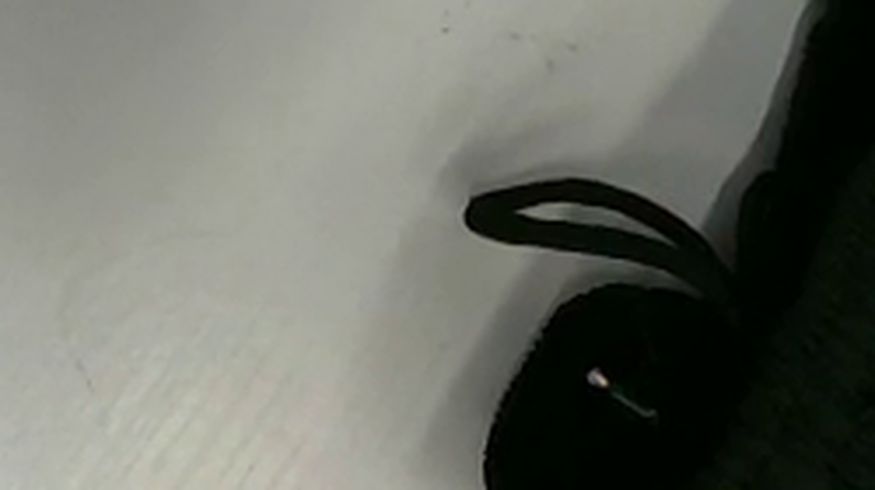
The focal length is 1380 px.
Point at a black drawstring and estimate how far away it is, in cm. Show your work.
Pixel: (505, 215)
Edge pixels: (482, 192), (727, 266)
Size in pixels = sqrt((727 - 482)**2 + (266 - 192)**2) = 256 px
Physical size ~ 5.0 cm
Depth = focal length * physical size / size in pixels = 1380 * 5.0 / 256 = 27.0 cm
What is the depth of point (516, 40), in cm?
25.2
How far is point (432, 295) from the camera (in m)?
0.26
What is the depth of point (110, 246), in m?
0.23
